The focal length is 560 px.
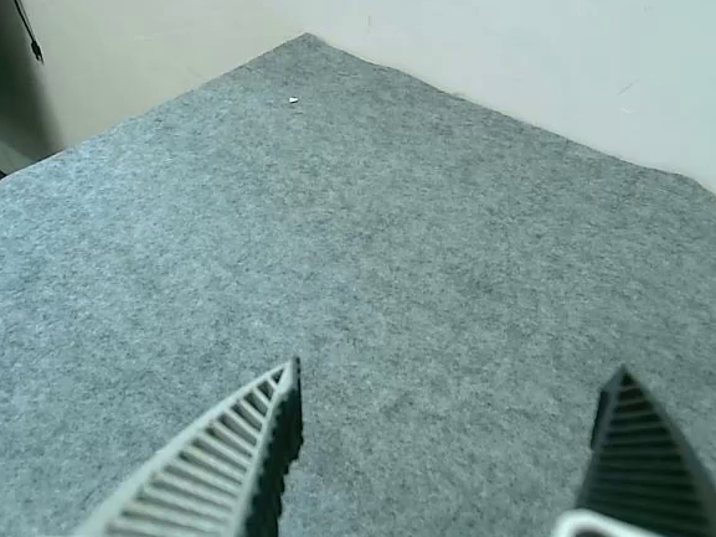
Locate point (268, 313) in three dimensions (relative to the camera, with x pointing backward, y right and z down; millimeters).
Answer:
(-319, -51, 26)

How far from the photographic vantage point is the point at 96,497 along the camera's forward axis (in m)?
0.245

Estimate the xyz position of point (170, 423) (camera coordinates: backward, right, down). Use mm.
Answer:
(-269, -90, 75)

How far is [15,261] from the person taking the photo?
340mm

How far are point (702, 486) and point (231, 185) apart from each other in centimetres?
35.8

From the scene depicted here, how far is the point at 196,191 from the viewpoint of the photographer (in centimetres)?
39.2

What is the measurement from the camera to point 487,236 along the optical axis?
14.62 inches

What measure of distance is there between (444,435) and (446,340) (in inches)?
2.29

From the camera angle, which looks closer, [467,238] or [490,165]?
[467,238]

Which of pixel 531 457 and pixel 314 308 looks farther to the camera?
pixel 314 308

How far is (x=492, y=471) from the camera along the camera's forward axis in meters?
0.258

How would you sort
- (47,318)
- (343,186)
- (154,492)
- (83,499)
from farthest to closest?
(343,186)
(47,318)
(83,499)
(154,492)

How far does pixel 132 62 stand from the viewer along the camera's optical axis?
2.581ft

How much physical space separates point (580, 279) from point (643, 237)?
0.066 meters

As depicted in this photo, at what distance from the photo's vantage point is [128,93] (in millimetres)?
840

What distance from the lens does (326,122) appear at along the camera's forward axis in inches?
18.12

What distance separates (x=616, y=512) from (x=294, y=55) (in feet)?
1.714

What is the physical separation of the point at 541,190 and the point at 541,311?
117 mm

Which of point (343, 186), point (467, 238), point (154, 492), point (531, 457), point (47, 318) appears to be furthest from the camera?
point (343, 186)

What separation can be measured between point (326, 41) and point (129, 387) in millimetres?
402

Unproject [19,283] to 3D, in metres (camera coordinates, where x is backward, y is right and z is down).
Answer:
(-0.328, -0.197, 0.009)

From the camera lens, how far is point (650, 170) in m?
0.428

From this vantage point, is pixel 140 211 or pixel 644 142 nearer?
pixel 140 211
